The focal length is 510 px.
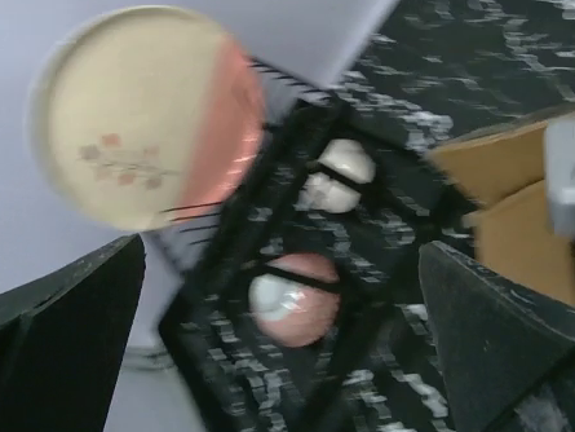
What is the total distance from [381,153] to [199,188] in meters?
0.267

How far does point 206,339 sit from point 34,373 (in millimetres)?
711

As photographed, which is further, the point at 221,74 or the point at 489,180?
the point at 221,74

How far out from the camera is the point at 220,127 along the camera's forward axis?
1.603ft

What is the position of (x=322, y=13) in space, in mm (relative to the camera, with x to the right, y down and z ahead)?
(50, -289, 702)

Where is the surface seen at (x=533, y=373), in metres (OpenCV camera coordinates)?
(0.041, 0.026, 0.085)

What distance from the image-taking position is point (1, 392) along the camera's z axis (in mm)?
83

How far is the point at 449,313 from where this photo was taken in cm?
12.4

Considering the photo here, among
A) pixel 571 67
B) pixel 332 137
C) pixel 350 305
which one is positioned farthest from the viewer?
pixel 350 305

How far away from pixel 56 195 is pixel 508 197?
21.20 inches

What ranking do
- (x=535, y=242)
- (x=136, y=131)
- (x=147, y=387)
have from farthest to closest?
(x=147, y=387) > (x=136, y=131) > (x=535, y=242)

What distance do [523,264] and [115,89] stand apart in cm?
35.6

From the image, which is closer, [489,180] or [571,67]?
[489,180]

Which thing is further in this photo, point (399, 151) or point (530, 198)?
point (399, 151)

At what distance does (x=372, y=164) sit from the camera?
25.01 inches

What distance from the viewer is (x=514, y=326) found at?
0.299ft

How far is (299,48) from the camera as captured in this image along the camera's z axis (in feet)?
2.345

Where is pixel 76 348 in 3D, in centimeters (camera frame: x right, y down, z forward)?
(-4.4, 2.8, 10.8)

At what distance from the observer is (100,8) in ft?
1.791

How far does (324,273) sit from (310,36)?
0.344m

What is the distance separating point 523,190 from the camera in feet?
1.051

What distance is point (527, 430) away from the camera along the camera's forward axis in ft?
0.297

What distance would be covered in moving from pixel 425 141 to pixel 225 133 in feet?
0.872
